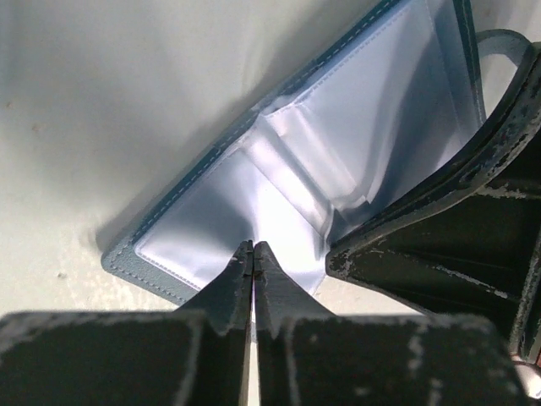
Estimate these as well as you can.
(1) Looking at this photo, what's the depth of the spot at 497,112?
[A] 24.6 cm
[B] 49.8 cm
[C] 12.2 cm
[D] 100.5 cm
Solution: C
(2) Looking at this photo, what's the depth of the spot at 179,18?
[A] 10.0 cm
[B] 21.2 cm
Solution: A
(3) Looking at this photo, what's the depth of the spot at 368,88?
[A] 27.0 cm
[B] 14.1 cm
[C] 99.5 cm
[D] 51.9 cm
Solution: B
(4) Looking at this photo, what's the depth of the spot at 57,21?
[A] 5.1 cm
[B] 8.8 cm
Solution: B
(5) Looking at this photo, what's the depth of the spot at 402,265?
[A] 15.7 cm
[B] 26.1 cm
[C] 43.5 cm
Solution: A
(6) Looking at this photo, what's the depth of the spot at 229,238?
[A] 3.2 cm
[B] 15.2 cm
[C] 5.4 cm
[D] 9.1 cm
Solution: B
